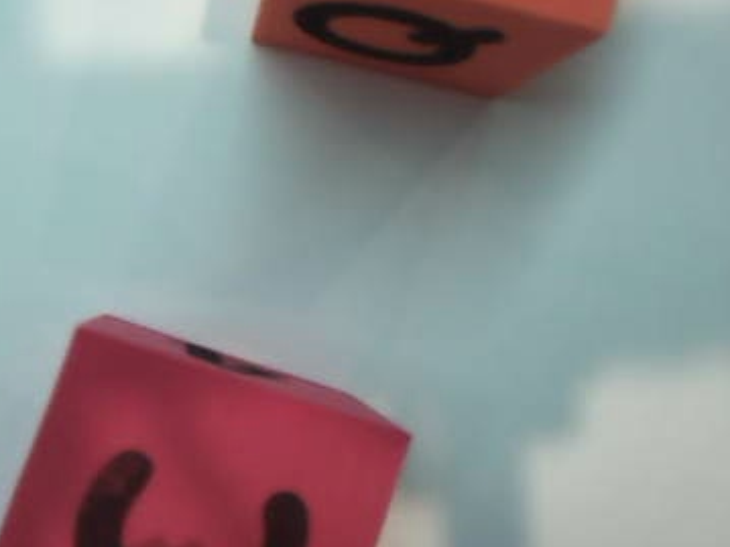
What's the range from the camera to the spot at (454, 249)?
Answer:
It's roughly 18.5cm from the lens.
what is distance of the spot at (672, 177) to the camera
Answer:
Somewhere near 19.4cm.
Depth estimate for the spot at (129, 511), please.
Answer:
It's roughly 12.4cm from the lens.
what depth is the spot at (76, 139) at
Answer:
Maybe 17.1cm.
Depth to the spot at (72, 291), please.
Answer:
Around 17.0cm.
